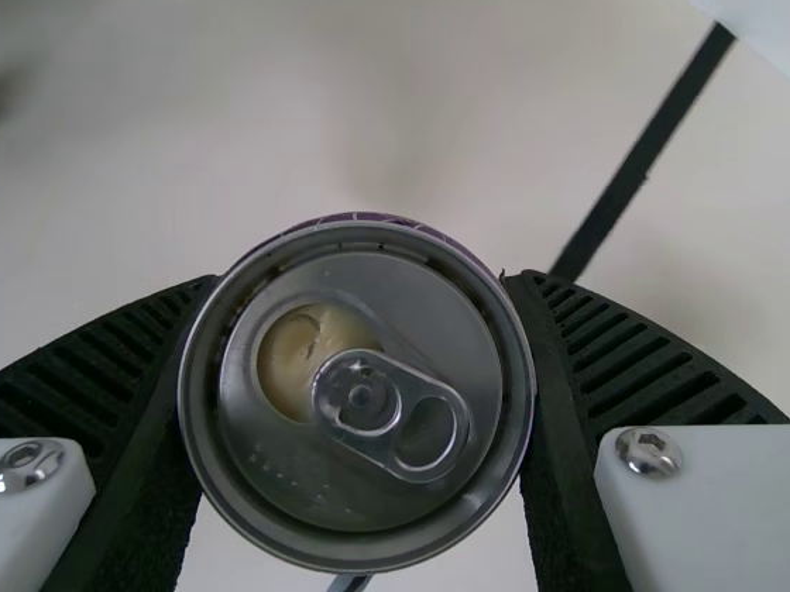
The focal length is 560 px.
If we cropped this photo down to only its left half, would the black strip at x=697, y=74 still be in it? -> no
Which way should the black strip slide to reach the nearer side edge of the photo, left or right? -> right
